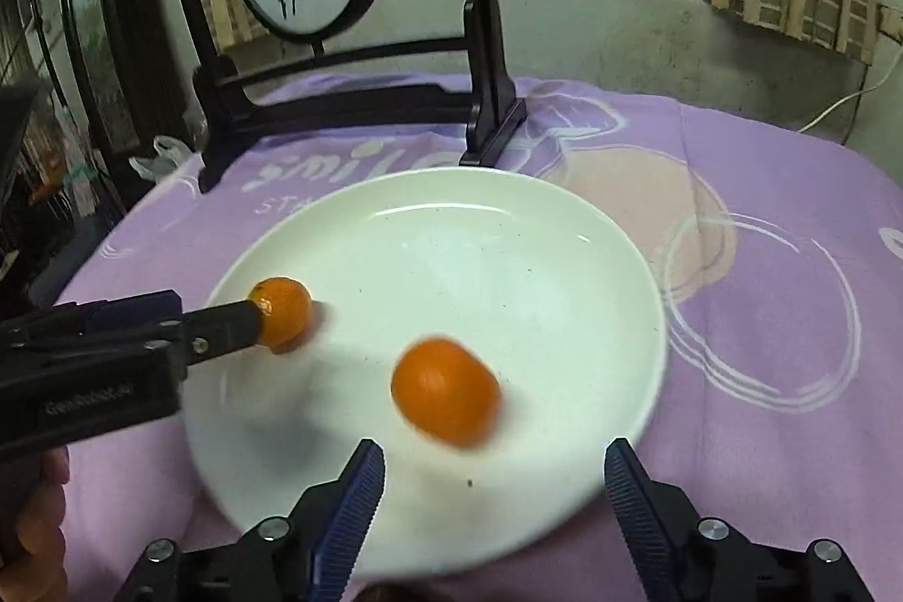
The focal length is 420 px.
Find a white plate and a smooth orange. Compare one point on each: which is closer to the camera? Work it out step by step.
White plate: pixel (502, 263), depth ≈ 24.6 cm
Smooth orange: pixel (446, 392), depth ≈ 15.5 cm
Comparison: 15.5 < 24.6
Closer: smooth orange
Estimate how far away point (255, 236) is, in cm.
29.5
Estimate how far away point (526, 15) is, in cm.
71.4
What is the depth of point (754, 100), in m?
0.690
